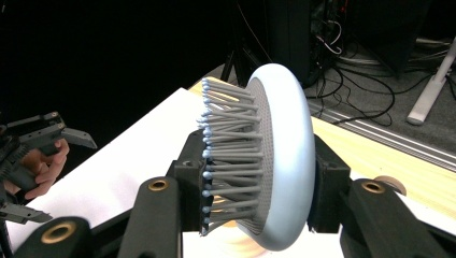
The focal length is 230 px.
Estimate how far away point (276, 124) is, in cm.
7.6
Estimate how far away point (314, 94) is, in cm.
153.4
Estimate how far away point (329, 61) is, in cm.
157.7
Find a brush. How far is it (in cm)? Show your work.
Location: (258, 174)
Opposite edges: (204, 158), (314, 155)
Span in pixels = √((314 − 204)² + (158 − 155)²) = 110 px
Physical span ≈ 3.6 cm
Distance from the camera = focal length × physical span / span in pixels = 230 × 3.6 / 110 = 7.5 cm
